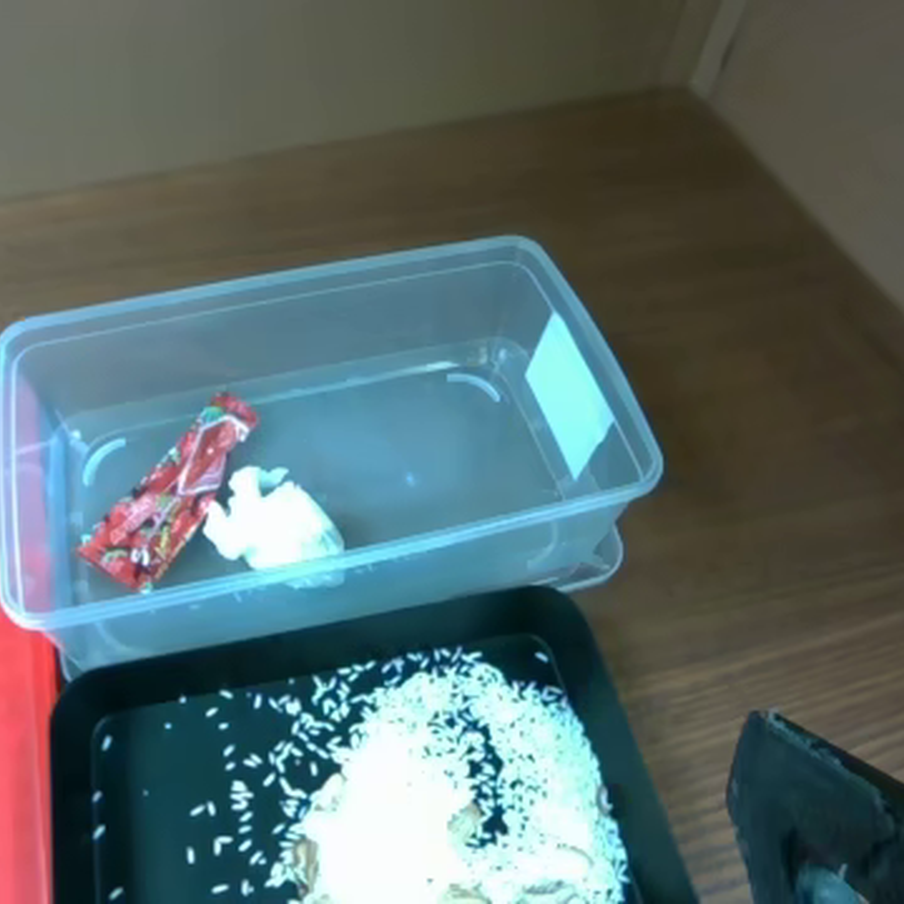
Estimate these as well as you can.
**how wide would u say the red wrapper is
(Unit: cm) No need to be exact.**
4

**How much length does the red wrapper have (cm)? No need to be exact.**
13

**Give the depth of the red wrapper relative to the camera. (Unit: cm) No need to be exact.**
45

